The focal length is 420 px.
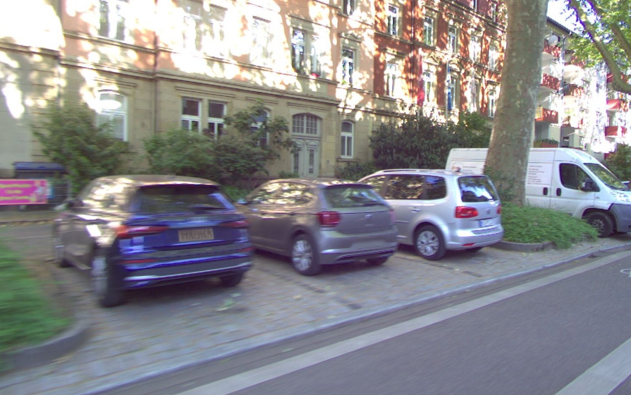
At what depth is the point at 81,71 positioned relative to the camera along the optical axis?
47.3 feet

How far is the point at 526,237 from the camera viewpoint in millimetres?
9105

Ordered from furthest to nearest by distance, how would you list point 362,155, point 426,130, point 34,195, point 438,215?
point 362,155 > point 426,130 > point 34,195 > point 438,215

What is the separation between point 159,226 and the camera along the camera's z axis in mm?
4572

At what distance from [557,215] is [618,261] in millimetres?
2339

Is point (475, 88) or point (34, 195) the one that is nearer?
point (34, 195)

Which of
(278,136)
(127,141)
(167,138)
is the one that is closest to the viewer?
(167,138)

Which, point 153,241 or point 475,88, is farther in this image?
point 475,88

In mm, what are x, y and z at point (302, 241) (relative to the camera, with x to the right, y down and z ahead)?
(-187, 633, 6498)

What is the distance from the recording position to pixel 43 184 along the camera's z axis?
42.8ft

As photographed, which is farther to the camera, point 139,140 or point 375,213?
point 139,140

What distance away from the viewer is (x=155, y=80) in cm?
1578

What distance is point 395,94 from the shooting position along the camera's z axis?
24.1m

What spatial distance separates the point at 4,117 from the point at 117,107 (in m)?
3.25

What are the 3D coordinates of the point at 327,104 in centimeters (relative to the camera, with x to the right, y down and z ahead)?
(57, -426, 2007)

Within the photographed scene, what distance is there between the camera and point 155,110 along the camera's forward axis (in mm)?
15882

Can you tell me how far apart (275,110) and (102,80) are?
6632 millimetres

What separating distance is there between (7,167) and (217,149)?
6.32 metres

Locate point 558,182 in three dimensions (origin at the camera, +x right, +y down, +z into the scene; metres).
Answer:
(7.01, -0.41, 11.99)

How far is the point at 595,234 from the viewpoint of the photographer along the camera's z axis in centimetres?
1037

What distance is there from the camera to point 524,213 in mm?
9837

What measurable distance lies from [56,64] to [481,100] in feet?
82.1

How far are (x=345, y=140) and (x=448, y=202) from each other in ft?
49.9
